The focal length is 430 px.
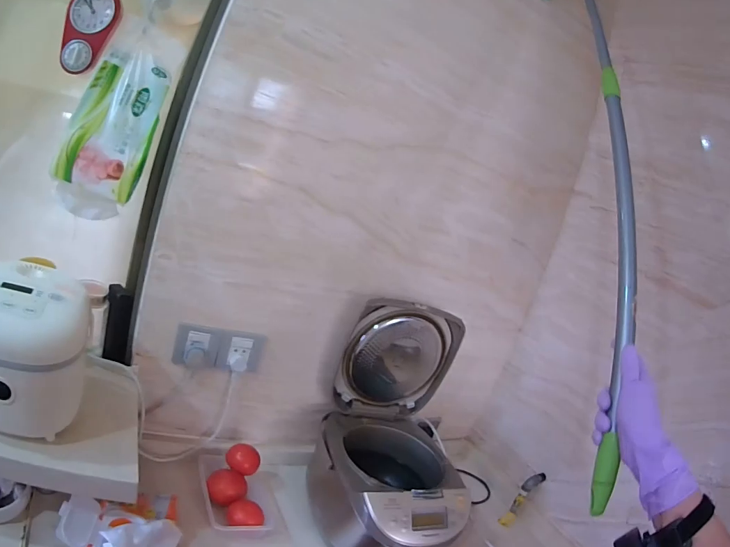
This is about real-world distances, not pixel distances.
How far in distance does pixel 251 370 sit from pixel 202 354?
4.53 inches

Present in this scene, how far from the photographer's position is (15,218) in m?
1.148

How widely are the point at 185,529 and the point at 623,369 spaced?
743 millimetres

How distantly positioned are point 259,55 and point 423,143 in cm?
36.3

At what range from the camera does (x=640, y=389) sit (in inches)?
14.31

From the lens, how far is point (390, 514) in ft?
2.099

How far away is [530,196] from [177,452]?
102.1 centimetres

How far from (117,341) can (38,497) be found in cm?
35.5

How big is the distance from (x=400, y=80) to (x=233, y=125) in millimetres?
328

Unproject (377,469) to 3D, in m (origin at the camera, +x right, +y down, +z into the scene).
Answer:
(0.034, 0.456, 0.926)

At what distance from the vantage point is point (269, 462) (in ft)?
2.945

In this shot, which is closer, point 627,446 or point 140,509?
point 627,446

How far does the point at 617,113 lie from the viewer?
52.2 centimetres

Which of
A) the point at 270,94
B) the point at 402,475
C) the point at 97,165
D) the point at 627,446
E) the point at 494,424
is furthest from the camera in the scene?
the point at 494,424

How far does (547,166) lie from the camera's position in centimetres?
99.0

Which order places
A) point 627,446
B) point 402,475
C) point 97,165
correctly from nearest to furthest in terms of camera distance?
point 627,446
point 97,165
point 402,475

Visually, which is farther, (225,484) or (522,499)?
(522,499)

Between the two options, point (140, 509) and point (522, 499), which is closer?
point (140, 509)

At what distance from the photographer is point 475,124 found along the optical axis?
86.6 cm

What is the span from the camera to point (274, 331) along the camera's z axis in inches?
32.71

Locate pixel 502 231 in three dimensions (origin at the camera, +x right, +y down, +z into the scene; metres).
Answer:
(0.338, -0.099, 1.013)

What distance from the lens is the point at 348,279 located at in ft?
2.892

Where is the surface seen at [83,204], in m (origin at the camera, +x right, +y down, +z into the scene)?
(-0.470, -0.112, 0.600)
